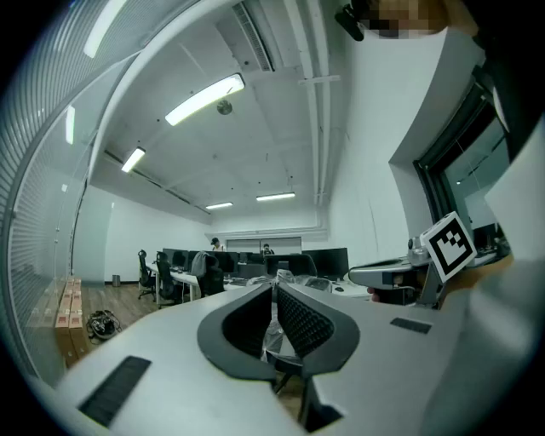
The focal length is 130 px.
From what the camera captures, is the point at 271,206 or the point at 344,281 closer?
the point at 344,281

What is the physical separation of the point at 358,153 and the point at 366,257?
4.300 feet

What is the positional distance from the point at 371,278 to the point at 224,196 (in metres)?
5.545

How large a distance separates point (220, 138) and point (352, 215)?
120.94 inches

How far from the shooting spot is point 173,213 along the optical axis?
14.356ft

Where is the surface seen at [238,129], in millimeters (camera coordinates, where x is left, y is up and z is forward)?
(693, 1847, 2272)

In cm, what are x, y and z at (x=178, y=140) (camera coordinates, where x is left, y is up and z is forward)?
(220.7, 185.6, 233.2)

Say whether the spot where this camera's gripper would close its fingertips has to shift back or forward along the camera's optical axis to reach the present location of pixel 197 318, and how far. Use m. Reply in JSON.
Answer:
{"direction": "back", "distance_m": 0.057}

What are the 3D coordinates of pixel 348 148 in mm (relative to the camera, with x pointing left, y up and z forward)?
(-1142, 1065, 1633)

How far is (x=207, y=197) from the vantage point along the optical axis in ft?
17.141

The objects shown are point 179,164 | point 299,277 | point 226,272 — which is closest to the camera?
point 299,277

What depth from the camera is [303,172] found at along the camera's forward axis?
363.7cm

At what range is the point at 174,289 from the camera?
1817 millimetres

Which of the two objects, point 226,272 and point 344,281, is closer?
point 344,281

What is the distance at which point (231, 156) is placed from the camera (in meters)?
3.051

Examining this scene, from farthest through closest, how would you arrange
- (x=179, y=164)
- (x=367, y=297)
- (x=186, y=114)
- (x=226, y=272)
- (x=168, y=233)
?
(x=168, y=233)
(x=179, y=164)
(x=226, y=272)
(x=186, y=114)
(x=367, y=297)

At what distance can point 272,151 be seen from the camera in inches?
109.16

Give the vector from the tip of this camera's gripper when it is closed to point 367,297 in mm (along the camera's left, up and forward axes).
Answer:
(-890, -693, 837)

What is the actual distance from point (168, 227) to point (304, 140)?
17.422 feet

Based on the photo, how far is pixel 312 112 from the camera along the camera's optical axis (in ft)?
4.448

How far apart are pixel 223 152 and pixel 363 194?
10.259ft

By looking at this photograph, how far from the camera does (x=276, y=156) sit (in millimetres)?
3009

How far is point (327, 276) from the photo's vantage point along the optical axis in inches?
62.05

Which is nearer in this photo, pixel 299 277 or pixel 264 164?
pixel 299 277

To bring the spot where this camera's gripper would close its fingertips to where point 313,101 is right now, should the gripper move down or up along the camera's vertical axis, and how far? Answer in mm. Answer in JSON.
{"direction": "up", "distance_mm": 1482}

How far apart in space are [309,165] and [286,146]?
39.77 inches

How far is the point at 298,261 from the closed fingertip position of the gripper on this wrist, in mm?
697
